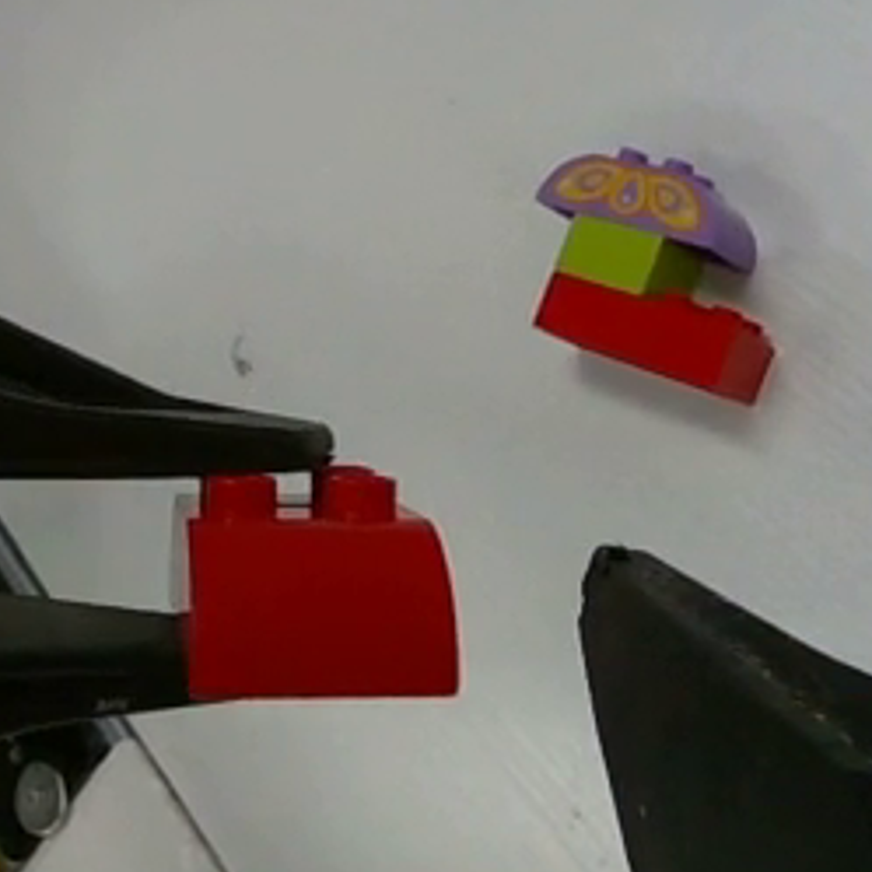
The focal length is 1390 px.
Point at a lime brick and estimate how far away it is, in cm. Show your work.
Pixel: (632, 260)
Edge pixels: (565, 243), (698, 276)
Size in pixels = √((698 − 565)² + (276 − 243)²) = 137 px
Actual size ≈ 4.1 cm
Depth = focal length × actual size / size in pixels = 1390 × 4.1 / 137 = 41.6 cm
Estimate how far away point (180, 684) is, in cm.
18.6
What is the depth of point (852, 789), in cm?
8.2
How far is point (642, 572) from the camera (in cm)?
13.0
